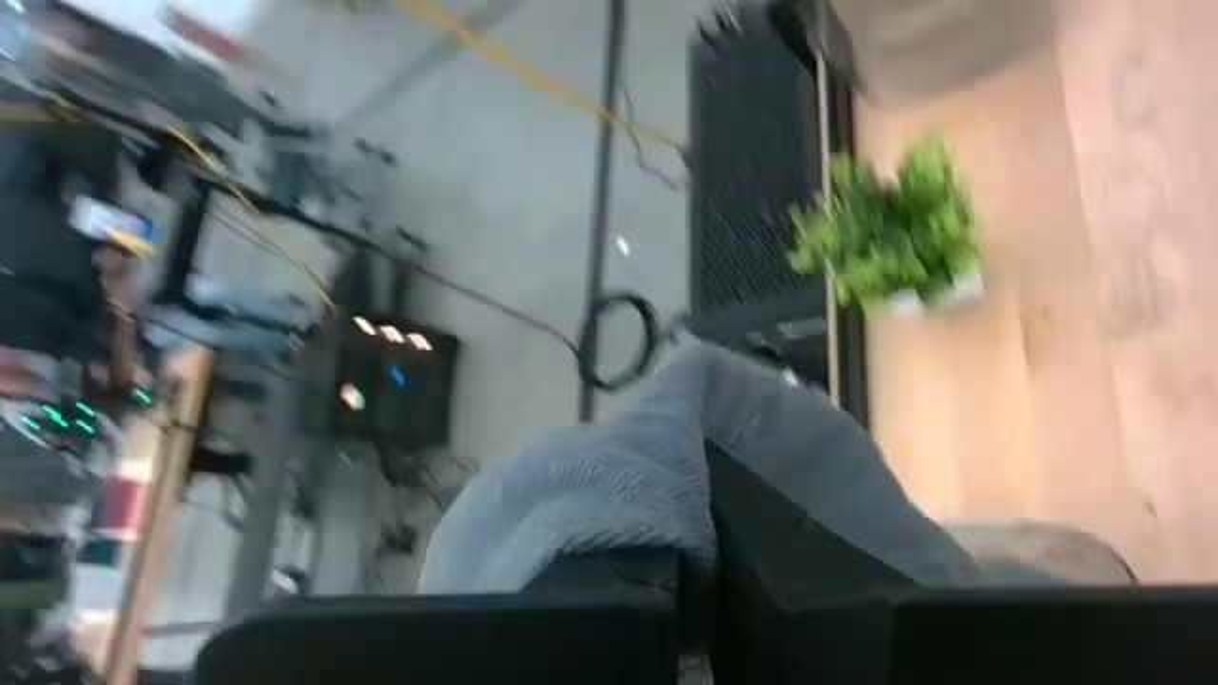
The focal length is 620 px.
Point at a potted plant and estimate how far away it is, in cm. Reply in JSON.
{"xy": [885, 234], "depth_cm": 38.6}
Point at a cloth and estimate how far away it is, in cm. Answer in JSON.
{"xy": [602, 488], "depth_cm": 8.1}
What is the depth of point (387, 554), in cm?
251.3
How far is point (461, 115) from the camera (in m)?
3.109
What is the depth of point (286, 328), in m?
2.616
